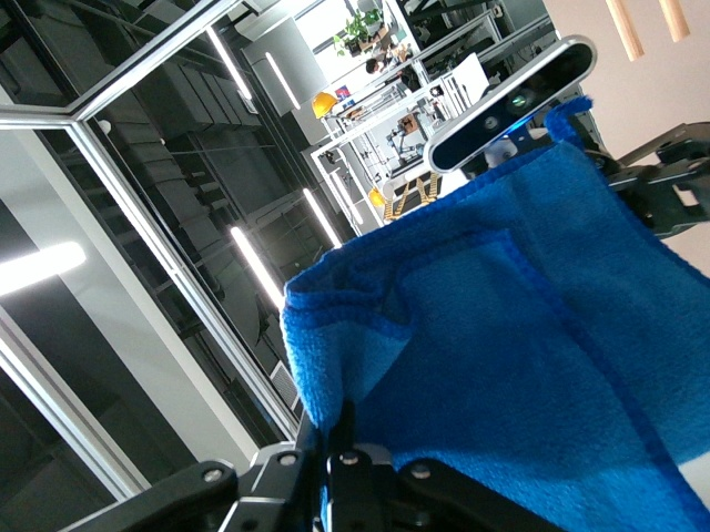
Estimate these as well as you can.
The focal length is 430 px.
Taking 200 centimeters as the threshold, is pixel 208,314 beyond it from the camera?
No

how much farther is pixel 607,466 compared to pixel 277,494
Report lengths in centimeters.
4.1 centimeters

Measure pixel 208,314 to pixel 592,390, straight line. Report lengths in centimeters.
119.3 centimeters

